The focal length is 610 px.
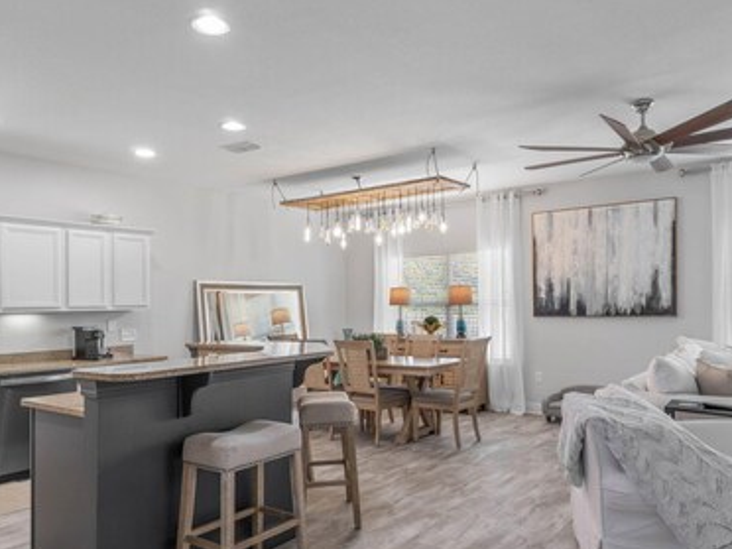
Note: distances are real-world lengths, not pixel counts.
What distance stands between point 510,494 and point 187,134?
11.5ft

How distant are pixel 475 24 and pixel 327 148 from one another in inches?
93.5

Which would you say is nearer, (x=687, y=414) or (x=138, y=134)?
(x=687, y=414)

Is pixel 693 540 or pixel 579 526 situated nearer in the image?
pixel 693 540

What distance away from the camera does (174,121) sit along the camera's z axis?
4.38 meters

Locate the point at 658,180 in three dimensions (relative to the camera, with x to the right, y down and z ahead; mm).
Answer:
(2996, -958, 6323)

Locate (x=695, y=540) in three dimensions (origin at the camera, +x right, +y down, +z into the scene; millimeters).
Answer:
(1279, 1033, 2324)

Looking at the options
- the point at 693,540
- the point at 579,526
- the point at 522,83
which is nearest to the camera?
the point at 693,540

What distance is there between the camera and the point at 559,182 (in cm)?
680

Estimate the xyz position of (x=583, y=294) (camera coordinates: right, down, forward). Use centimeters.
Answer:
(239, 23, 672)

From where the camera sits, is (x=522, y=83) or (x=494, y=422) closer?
(x=522, y=83)

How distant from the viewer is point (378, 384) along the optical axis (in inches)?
230

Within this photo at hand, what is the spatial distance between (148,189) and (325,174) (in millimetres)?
1807

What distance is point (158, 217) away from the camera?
6342 millimetres

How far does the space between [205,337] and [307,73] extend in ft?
12.4

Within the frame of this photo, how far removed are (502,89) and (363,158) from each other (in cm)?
192

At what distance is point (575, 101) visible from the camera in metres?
4.06

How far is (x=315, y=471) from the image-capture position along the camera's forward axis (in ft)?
15.6

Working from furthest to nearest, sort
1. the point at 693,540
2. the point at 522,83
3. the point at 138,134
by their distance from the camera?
1. the point at 138,134
2. the point at 522,83
3. the point at 693,540

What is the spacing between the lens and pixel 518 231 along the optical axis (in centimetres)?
721

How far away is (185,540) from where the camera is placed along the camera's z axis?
271 cm

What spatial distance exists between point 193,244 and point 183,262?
0.23m

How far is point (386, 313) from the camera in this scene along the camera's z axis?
26.6 ft
